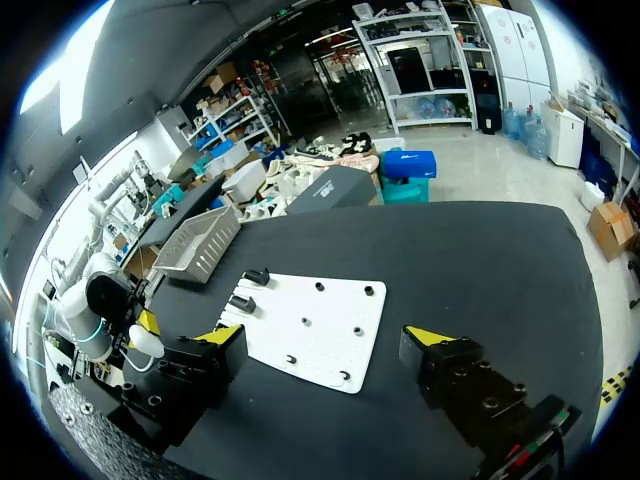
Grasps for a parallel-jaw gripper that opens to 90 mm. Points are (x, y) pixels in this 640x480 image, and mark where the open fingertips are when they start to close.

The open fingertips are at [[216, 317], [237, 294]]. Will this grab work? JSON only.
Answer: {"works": false, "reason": "misses"}

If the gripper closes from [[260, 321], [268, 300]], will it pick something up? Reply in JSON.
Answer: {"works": false, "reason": "slips"}

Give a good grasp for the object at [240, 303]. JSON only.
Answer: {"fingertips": [[238, 317], [251, 295]]}

